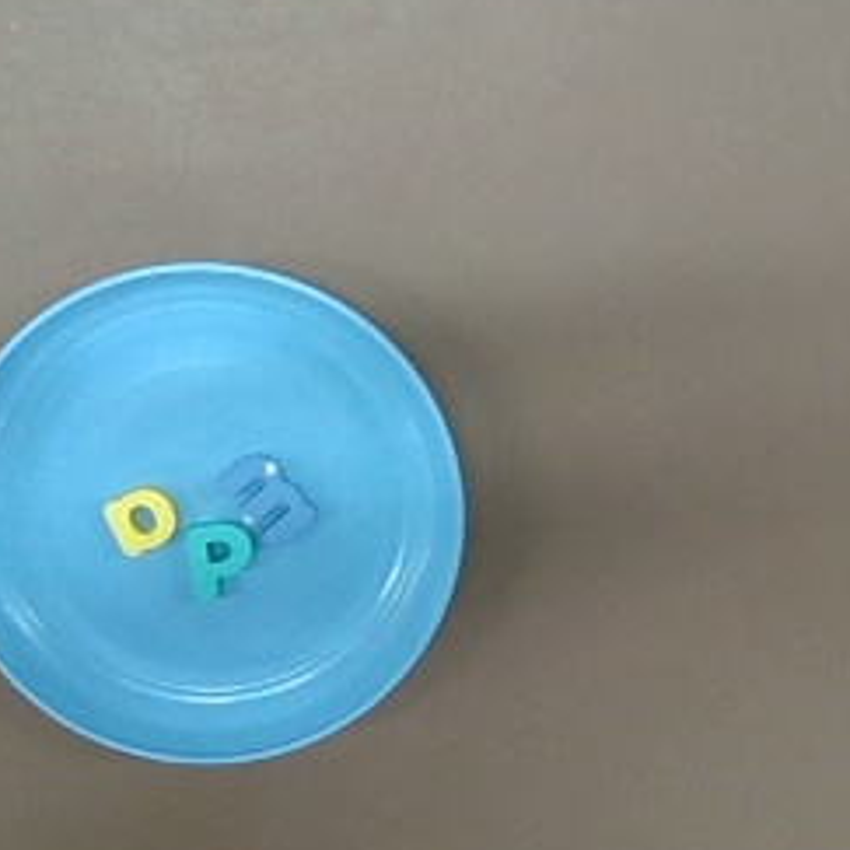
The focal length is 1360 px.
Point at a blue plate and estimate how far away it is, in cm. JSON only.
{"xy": [215, 617], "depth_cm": 54.2}
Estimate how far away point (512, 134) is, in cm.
52.3
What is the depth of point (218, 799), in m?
0.568
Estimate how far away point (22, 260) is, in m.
0.521
